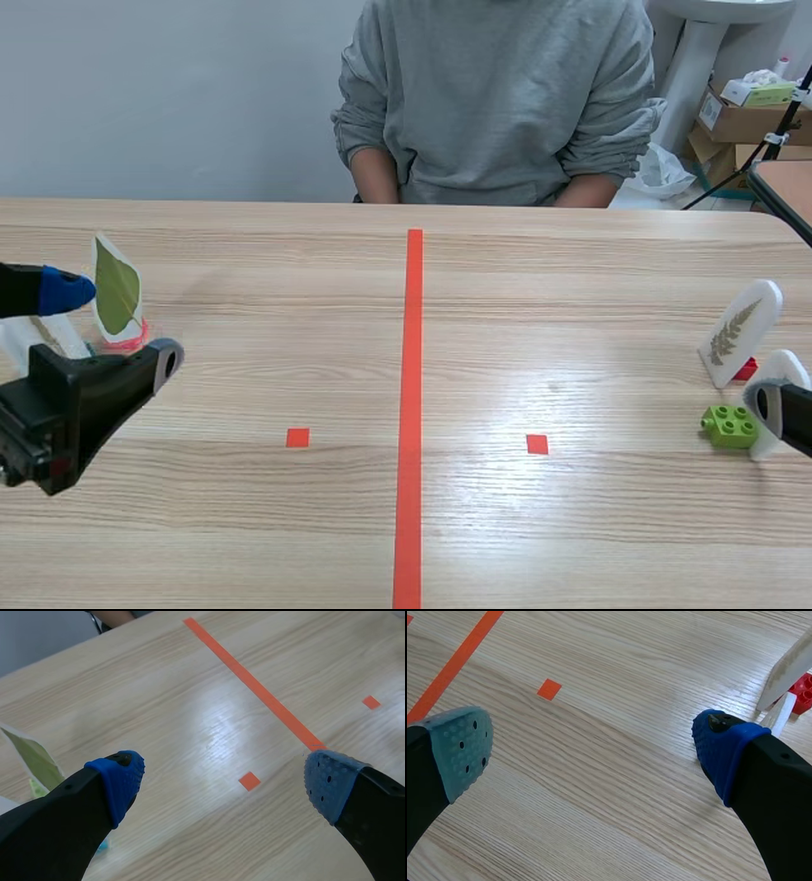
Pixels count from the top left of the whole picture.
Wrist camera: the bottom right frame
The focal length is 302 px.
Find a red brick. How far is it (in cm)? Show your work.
Position in the image: (804, 691)
Edge pixels: (794, 714), (809, 673)
Size in pixels = sqrt((809 - 794)^2 + (714 - 673)^2) = 44 px
Real size ≈ 3.9 cm
Depth = focal length * real size / size in pixels = 302 * 3.9 / 44 = 26.8 cm
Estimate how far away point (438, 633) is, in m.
0.357
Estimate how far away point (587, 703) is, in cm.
30.9
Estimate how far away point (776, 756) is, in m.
0.083
